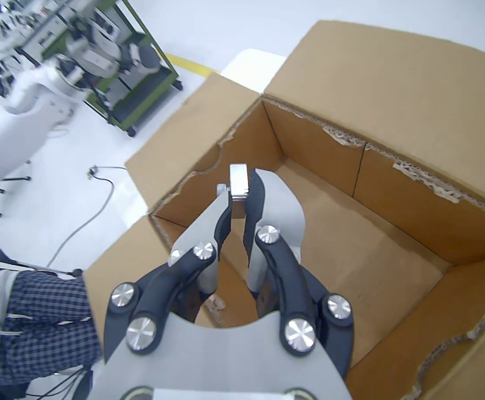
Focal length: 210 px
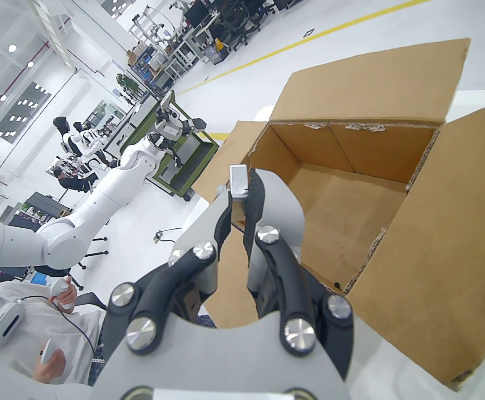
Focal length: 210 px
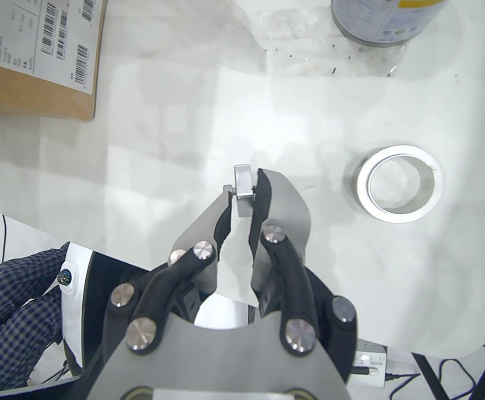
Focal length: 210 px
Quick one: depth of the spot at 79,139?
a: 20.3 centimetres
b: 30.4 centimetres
a
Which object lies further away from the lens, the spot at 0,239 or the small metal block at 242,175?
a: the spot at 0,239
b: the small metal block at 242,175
a
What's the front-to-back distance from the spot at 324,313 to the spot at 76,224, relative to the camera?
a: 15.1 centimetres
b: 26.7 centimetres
a
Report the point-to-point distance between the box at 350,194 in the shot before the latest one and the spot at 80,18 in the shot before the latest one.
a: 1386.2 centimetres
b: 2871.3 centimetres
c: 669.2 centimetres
c
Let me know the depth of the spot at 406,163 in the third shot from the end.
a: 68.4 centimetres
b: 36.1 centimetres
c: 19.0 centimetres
c
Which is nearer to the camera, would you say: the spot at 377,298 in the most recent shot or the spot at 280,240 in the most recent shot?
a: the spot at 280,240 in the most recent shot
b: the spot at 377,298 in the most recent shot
a
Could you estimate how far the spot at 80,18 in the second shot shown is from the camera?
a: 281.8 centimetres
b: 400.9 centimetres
b
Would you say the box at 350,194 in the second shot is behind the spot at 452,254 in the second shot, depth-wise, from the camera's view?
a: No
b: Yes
b
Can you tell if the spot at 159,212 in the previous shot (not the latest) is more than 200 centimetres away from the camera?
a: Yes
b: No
a
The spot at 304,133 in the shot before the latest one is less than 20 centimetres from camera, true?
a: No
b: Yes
a
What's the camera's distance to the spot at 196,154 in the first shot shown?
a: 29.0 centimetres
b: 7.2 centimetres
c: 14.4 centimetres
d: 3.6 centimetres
a
